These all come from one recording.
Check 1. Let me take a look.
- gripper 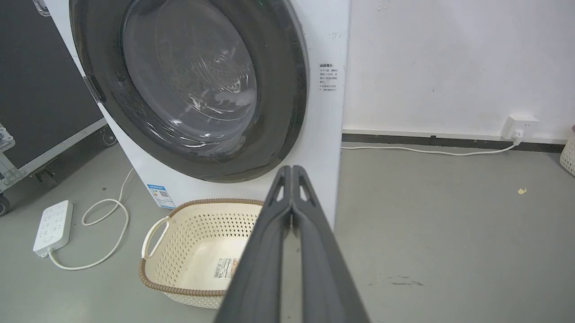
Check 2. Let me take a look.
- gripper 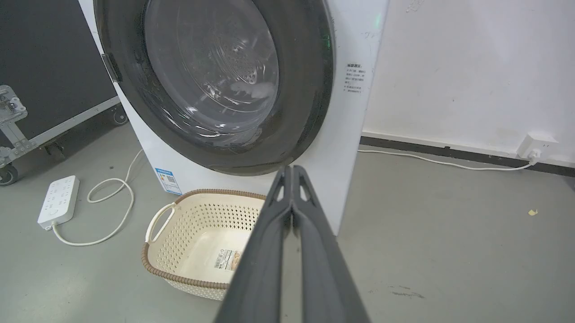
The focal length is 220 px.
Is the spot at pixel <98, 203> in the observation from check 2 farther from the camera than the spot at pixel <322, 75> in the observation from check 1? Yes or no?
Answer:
Yes
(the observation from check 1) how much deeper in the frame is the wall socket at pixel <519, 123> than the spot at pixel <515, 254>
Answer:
9.5 in
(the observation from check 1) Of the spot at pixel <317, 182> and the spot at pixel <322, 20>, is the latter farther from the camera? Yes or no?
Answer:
No
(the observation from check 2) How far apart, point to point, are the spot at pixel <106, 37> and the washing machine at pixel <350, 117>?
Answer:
20.0 in
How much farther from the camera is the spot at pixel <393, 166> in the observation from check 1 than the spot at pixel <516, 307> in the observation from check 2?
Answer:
15.8 in
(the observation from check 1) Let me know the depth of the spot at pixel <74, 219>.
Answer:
31.6 in
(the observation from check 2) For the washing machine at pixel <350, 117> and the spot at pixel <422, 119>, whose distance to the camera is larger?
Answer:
The spot at pixel <422, 119>
